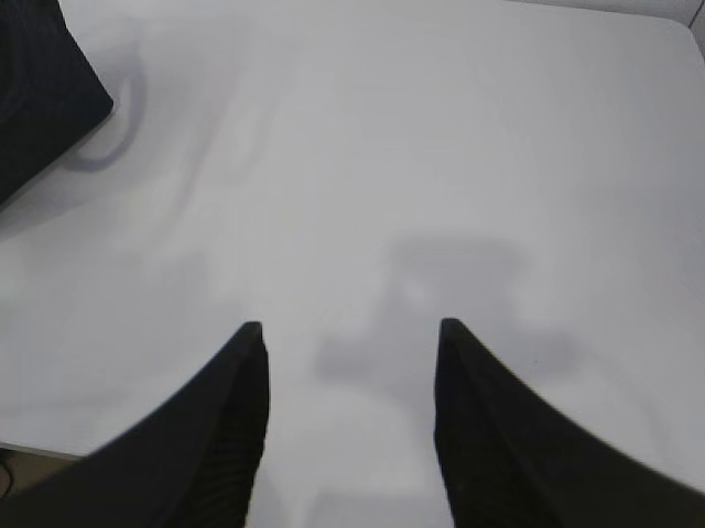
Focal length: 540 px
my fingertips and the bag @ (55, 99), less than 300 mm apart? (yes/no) No.
